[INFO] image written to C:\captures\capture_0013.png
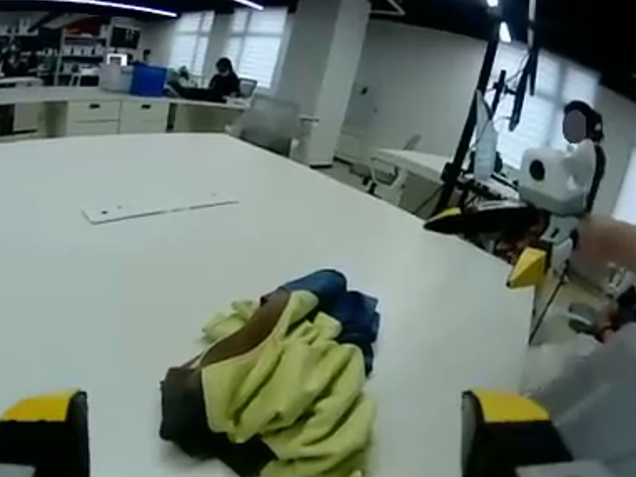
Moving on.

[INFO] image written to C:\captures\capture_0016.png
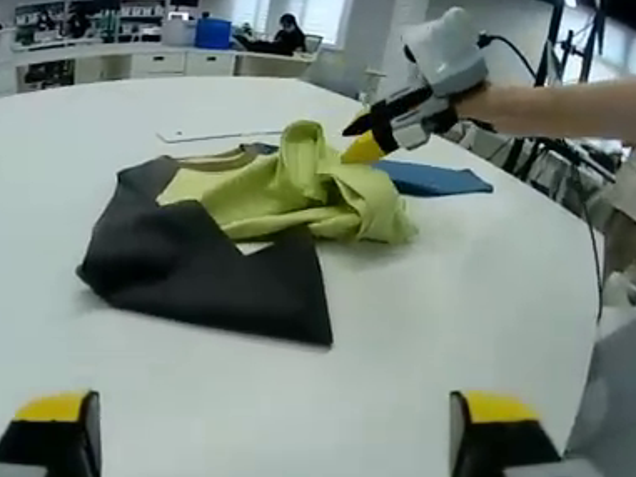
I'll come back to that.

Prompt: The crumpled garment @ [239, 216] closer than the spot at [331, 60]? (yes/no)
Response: Yes.

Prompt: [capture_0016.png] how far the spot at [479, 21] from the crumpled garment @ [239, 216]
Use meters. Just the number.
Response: 5.22

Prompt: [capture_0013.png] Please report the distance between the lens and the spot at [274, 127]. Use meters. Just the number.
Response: 2.99

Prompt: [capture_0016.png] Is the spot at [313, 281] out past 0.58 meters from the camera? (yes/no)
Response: No.

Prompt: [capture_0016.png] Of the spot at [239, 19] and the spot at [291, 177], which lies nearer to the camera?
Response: spot at [291, 177]

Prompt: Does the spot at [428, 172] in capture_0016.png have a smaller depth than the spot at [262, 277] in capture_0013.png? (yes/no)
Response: No.

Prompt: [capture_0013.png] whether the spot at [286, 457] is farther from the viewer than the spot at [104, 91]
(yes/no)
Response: No.

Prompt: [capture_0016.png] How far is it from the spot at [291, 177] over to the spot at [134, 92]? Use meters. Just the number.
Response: 0.63

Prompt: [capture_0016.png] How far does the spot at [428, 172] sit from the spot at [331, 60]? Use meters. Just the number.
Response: 2.69

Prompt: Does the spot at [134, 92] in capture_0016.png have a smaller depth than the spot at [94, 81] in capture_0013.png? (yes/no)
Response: Yes.

